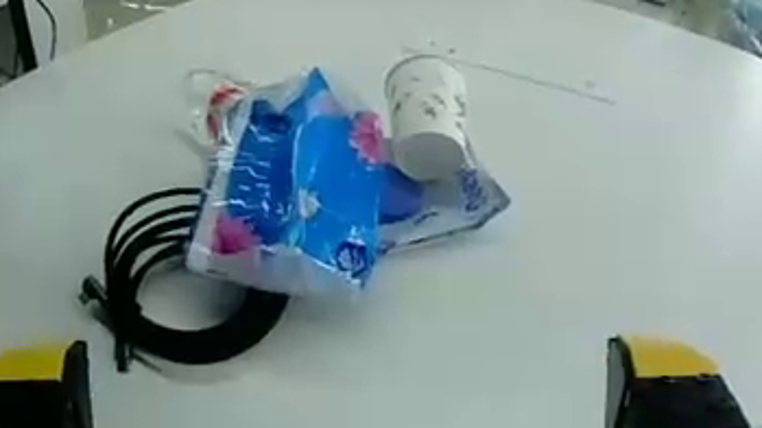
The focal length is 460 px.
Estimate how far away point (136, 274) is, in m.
0.26
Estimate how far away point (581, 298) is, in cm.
26.2
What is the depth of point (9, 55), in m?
1.53
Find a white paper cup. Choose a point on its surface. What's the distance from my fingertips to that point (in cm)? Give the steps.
Where the fingertips would meet: pixel (383, 336), depth ≈ 12.8 cm
White paper cup: pixel (429, 101), depth ≈ 33.7 cm
Forward = object depth - fingertip depth = 33.7 - 12.8 = 20.9 cm
Right of the fingertips ≈ 5.1 cm
Down from the fingertips ≈ -9.0 cm
Distance = sqrt(forward^2 + right^2 + down^2) = sqrt(20.9^2 + 5.1^2 + (-9.0)^2) = 23.3 cm
